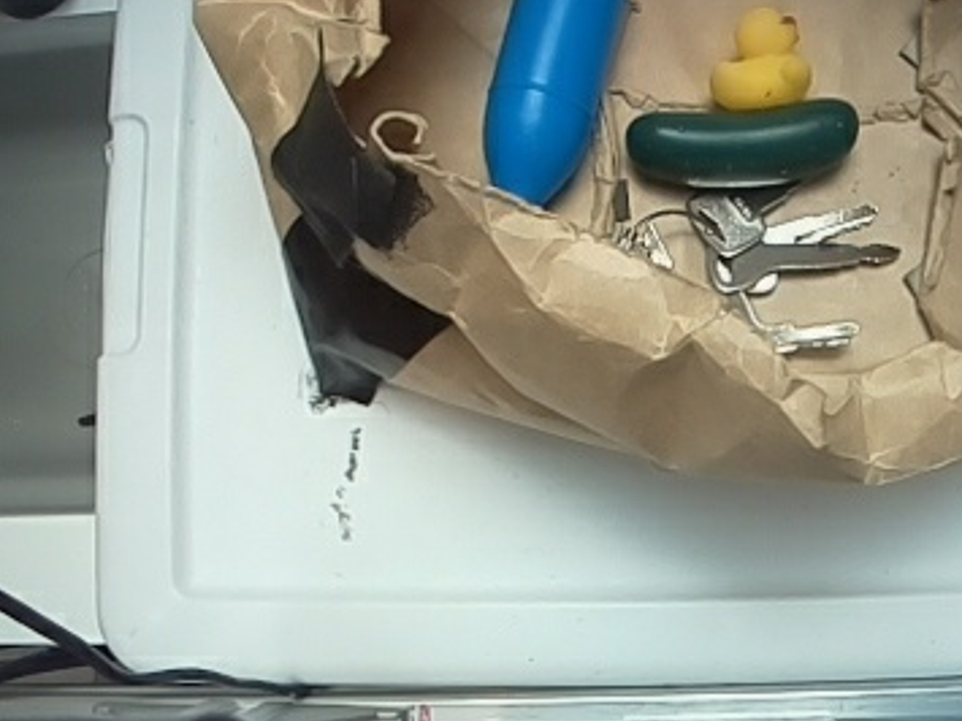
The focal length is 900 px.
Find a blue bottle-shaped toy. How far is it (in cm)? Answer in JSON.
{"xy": [570, 6], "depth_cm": 26.5}
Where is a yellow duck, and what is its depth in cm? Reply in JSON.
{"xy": [768, 79], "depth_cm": 27.3}
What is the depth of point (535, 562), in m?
0.286
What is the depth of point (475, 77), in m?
0.294
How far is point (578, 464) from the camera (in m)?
0.288
